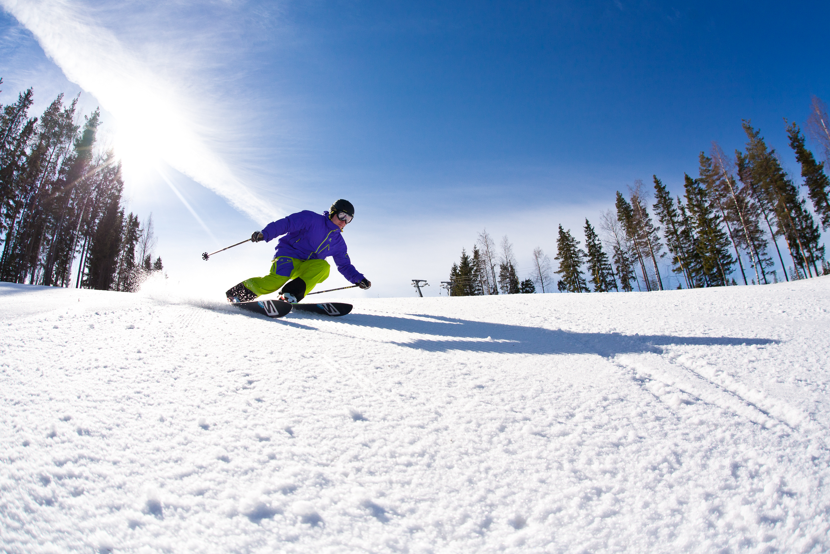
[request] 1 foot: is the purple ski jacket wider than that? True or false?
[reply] True
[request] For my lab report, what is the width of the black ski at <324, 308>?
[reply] About 0.4 feet
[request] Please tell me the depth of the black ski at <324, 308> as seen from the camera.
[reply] About 11.9 feet
